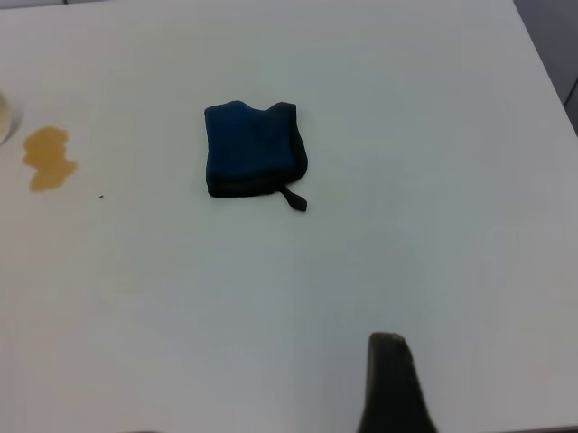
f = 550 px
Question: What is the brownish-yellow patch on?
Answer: The brownish-yellow patch is on the white surface.

Question: 37 centimetres — is the spot at [302, 286] closer than that to the camera?
Answer: no

Question: Could you work out the distance between the spot at [302, 286] and the stain at [50, 159]?
Answer: about 32.4 centimetres

Question: The rag at [252, 150] to the spot at [261, 297], how far?
Answer: about 17.0 centimetres

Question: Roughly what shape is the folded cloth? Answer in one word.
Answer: Square

Question: From the camera, how far is the stain at [50, 159]?
Answer: about 62.0 centimetres

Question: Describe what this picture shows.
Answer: A folded dark blue cloth lies on a white surface with a brownish-yellow patch to its left, and dark gripper parts show at the bottom edge.

